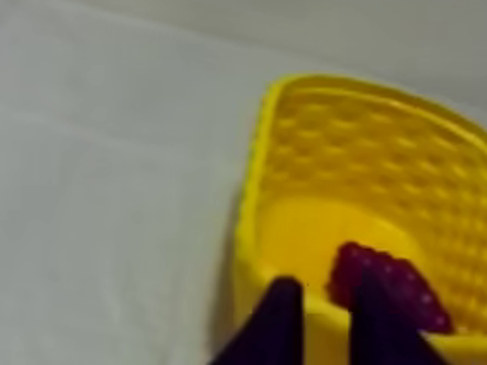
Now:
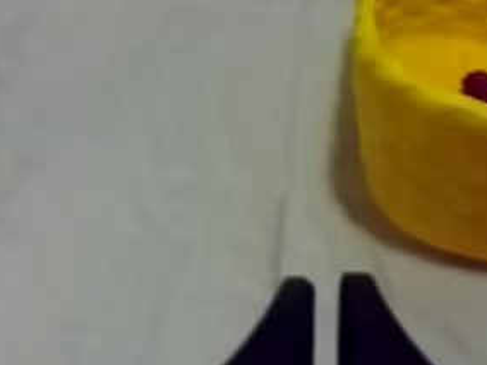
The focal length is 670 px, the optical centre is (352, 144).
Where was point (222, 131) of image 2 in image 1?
[114, 282]
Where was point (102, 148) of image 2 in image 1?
[5, 287]
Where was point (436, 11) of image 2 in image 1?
[321, 177]
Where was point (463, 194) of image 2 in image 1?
out of view
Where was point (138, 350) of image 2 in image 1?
out of view
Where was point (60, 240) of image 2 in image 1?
out of view
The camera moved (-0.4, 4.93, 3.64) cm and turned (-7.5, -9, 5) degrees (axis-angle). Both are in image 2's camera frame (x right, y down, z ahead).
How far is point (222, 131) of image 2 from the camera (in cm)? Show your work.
Match in image 1: (114, 282)
Lens distortion: too large to triangulate
Depth by eye ≈ 37.0 cm
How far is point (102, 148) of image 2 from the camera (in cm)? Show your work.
Match in image 1: (5, 287)
Lens distortion: too large to triangulate
Depth by eye ≈ 34.7 cm
